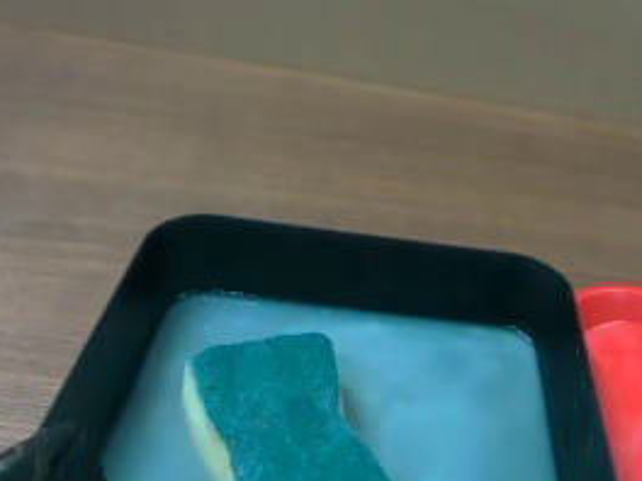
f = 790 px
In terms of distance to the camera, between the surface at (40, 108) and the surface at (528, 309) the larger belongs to the surface at (40, 108).
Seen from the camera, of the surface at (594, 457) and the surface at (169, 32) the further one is the surface at (169, 32).
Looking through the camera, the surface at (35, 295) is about 38.4 cm away.
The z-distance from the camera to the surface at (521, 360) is 36.1 cm.
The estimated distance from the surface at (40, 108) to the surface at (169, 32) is 12.6 cm.
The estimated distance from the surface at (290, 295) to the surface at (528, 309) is 11.2 cm.
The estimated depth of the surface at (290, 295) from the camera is 38.2 cm.
